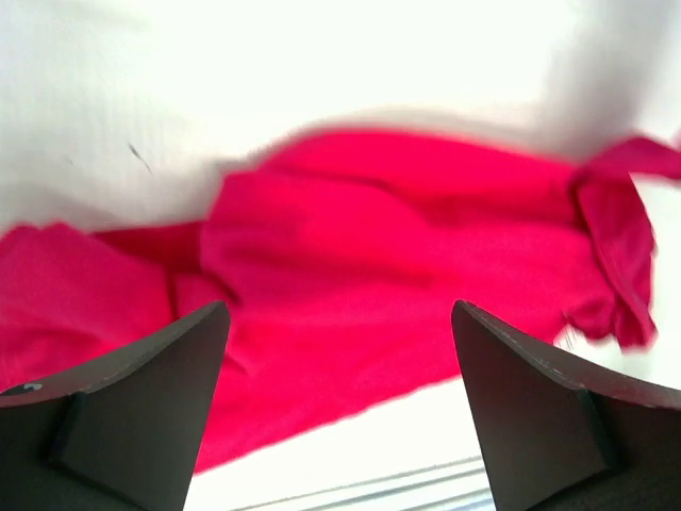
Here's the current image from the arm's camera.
- Distance, the red cloth @ <404, 256> to the spot at <368, 209> (mm)? Just the number.
= 46
- Depth order question: does the spot at <42, 78> come after the red cloth @ <404, 256> going away from the camera?
= No
- What is the distance between the camera and the spot at <251, 384> (mm)? Just the number.
= 307
- Estimate the distance that separates the spot at <415, 37> and the spot at <251, 384>. In mm, please. Just the number.
= 268
- Tell me the distance from the viewpoint to the spot at <611, 379>. In mm, please. Just the number.
= 78
- camera distance: the spot at <368, 209> less than the spot at <426, 320>?
= Yes
